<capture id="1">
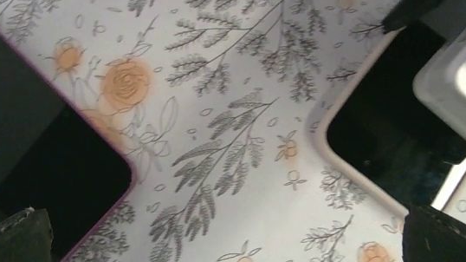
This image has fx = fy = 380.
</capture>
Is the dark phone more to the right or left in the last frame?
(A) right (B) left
B
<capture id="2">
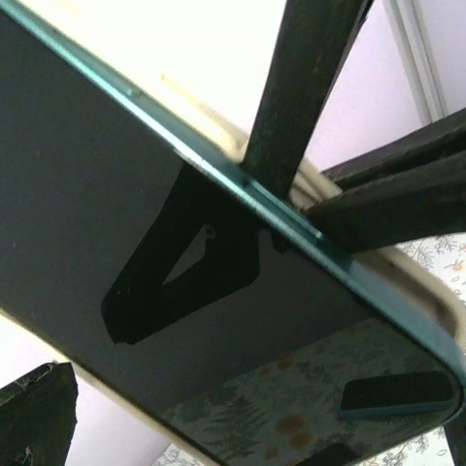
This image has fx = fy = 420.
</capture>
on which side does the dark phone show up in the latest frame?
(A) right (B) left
A
